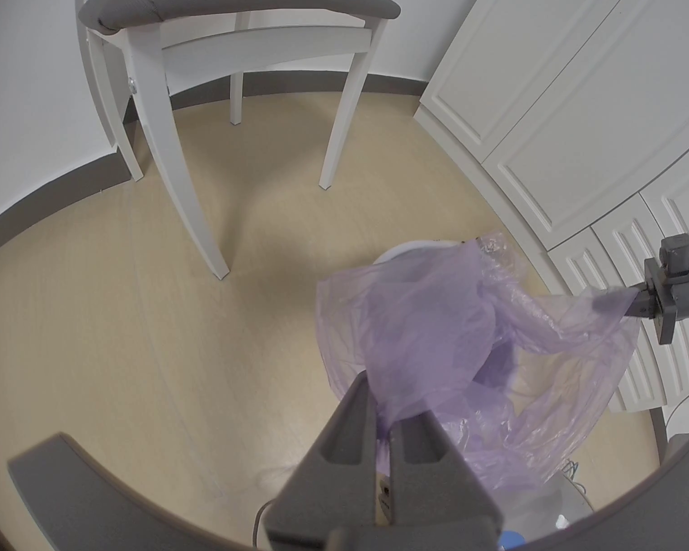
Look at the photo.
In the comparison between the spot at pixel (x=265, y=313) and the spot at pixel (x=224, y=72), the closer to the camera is the spot at pixel (x=224, y=72).
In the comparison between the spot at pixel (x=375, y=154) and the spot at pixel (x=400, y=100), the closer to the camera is the spot at pixel (x=375, y=154).
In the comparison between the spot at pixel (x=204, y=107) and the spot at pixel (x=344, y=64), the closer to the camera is the spot at pixel (x=204, y=107).
